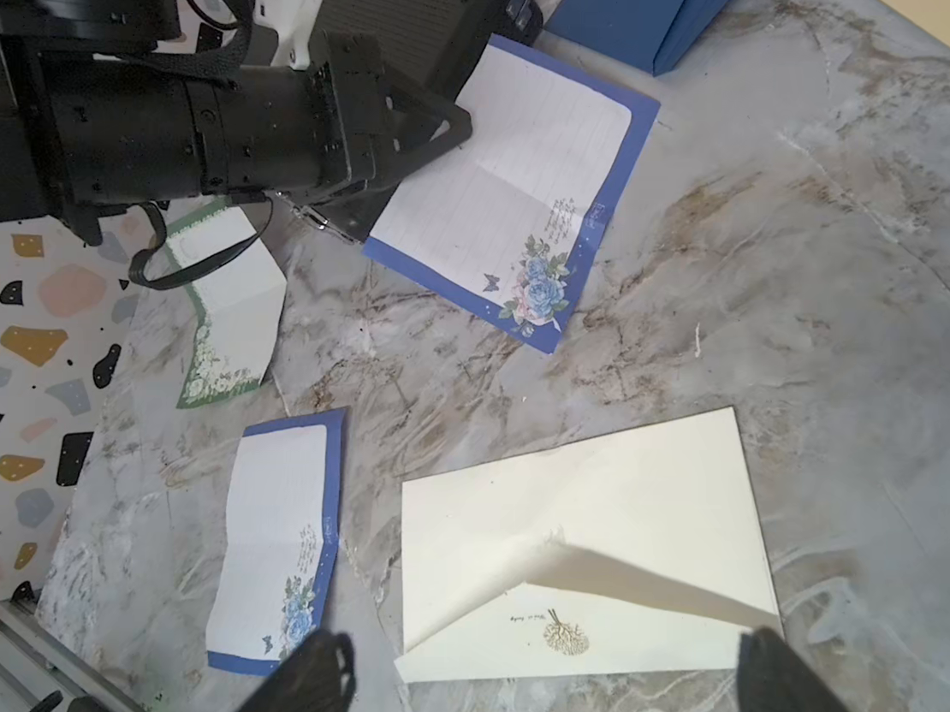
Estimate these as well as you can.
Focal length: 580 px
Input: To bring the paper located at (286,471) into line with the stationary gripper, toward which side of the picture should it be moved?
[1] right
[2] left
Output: 1
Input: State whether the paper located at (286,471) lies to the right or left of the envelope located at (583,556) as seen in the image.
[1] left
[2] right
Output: 1
